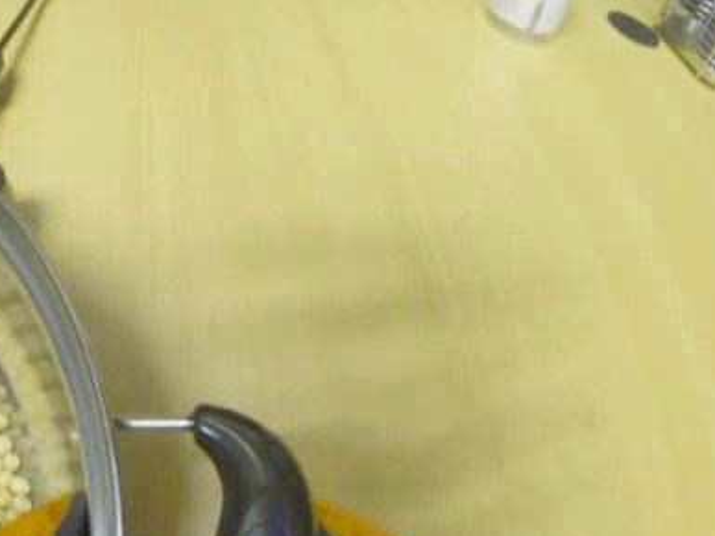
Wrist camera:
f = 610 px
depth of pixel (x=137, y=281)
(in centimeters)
21.5 centimeters.
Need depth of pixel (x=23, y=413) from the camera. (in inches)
6.0 inches.
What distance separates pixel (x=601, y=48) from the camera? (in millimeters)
404 millimeters.
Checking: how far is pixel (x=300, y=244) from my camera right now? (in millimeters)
241 millimeters.
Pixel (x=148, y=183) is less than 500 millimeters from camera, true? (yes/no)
Yes.
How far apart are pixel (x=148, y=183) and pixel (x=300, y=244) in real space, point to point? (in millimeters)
72 millimeters.
